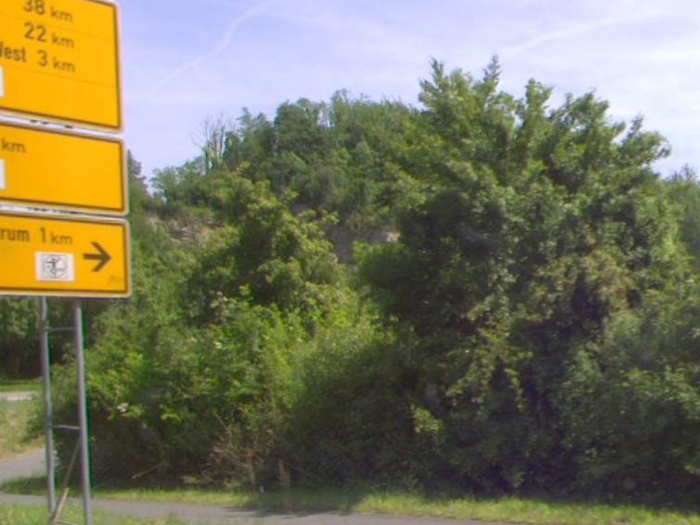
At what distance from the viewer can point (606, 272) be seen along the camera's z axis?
12.2 meters

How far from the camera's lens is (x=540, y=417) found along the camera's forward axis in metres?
13.2

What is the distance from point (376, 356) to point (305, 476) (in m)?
2.40

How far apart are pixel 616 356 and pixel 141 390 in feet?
44.4

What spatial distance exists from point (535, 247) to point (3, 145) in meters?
8.92

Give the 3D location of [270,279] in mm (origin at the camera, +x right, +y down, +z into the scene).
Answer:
(-1669, 380, 21564)

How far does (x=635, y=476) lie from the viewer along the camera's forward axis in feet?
39.4

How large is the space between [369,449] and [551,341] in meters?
3.60

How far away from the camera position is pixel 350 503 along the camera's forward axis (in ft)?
46.1

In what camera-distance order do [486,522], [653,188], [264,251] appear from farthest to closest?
[264,251]
[653,188]
[486,522]

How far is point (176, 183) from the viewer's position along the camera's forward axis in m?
10.3

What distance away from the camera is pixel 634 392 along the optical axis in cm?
1164

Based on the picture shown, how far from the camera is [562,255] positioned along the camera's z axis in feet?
45.8

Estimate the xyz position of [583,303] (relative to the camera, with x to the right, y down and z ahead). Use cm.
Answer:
(340, 53, 1316)

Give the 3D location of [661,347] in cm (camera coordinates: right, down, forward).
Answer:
(398, 101, 1131)

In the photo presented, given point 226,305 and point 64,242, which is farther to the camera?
point 226,305

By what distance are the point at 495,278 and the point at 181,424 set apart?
972 centimetres

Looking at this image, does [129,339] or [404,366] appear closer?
[404,366]

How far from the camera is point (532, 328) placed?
12.8 meters

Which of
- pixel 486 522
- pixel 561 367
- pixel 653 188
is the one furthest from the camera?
pixel 653 188

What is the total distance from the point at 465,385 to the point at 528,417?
1.19m

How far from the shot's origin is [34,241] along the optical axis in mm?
9639

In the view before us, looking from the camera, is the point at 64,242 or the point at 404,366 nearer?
the point at 64,242
